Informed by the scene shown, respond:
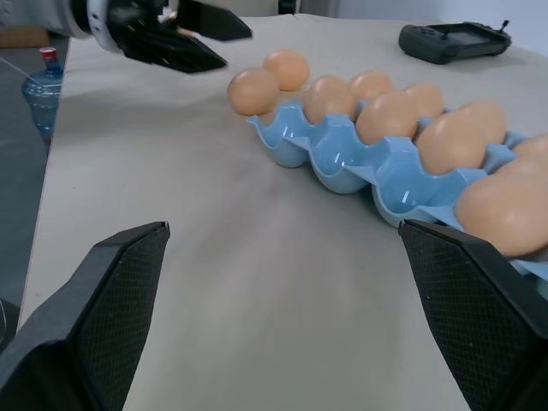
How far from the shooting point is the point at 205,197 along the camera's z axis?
0.217 meters

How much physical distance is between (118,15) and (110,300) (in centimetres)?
27.2

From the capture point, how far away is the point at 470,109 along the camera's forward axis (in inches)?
8.82

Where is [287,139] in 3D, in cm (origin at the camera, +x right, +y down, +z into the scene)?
(1.2, -4.3, 22.0)

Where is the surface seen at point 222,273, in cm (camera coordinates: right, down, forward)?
(-2.4, 3.4, 17.0)

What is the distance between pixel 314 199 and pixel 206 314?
10.8cm

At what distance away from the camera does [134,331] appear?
75 millimetres

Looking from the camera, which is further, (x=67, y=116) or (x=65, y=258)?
(x=67, y=116)

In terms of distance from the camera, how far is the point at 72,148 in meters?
0.252

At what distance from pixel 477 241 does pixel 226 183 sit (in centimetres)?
17.4

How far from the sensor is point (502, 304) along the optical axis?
0.061 m

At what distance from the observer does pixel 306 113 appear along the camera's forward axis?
0.853 ft

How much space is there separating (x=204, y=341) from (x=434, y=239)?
10.2cm

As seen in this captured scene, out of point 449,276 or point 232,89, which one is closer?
point 449,276

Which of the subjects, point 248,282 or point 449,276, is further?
point 248,282

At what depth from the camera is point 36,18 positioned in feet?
0.910

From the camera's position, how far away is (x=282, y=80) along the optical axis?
34.4 centimetres
